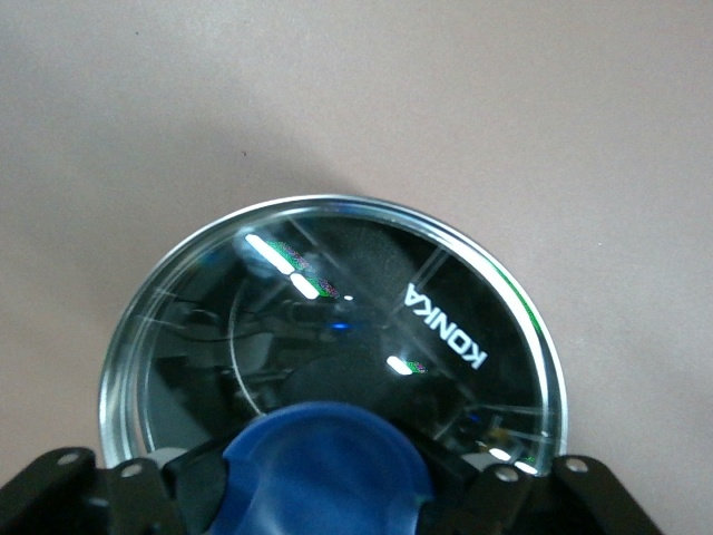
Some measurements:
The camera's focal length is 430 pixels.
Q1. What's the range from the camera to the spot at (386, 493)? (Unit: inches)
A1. ~4.9 in

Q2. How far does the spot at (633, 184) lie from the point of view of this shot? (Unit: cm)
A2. ~24.1 cm

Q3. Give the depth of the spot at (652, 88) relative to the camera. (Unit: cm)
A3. ~23.4 cm

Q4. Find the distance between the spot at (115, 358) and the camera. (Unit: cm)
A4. ~16.5 cm

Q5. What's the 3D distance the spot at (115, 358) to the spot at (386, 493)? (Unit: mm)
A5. ~114 mm

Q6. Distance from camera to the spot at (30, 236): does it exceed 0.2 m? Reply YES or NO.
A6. YES

